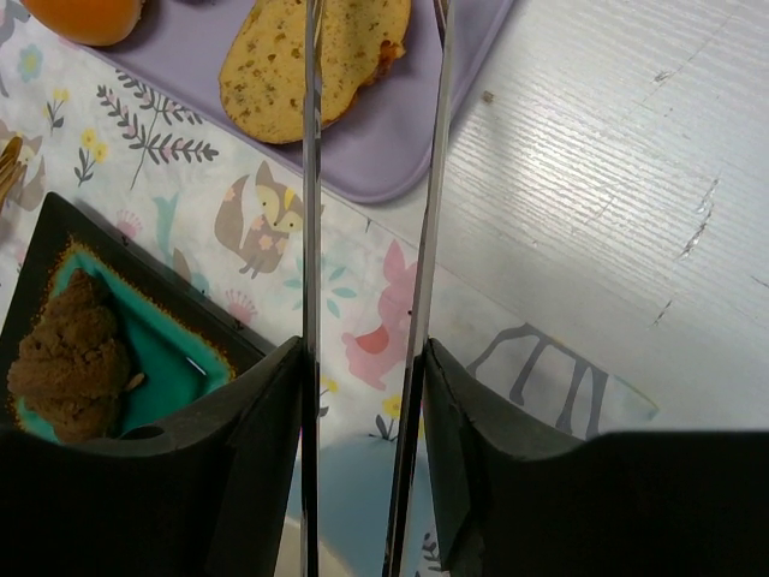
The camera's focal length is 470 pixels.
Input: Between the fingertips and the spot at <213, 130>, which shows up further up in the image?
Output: the spot at <213, 130>
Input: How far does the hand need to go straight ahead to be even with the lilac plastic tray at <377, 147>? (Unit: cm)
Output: 13.3 cm
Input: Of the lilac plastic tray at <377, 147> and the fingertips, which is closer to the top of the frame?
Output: the lilac plastic tray at <377, 147>
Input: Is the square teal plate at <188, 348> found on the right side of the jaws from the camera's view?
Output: no
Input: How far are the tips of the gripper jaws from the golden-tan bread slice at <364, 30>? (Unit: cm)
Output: 15.4 cm
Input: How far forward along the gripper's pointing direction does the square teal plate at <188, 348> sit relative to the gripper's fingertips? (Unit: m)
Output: 0.077 m
